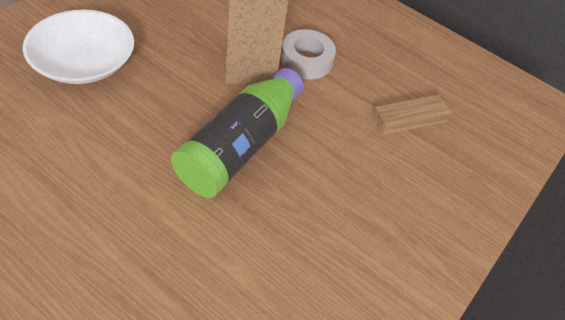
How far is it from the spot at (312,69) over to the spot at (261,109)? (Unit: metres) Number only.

0.11

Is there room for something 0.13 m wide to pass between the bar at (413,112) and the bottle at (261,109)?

no

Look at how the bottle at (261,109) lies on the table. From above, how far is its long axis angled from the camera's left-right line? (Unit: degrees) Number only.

55

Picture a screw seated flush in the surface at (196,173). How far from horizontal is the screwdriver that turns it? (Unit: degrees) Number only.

0

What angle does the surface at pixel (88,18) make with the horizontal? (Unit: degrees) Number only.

57

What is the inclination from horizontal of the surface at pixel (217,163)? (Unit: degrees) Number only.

40

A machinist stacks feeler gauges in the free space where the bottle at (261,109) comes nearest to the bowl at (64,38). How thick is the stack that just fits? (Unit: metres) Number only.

0.11

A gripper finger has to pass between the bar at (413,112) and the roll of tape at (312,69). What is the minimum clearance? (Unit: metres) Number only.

0.07

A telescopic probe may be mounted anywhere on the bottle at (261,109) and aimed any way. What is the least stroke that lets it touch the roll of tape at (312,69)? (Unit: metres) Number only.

0.03

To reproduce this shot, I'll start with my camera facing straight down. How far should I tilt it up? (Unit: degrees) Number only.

38

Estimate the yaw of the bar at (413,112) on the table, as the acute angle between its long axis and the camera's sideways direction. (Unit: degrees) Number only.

19

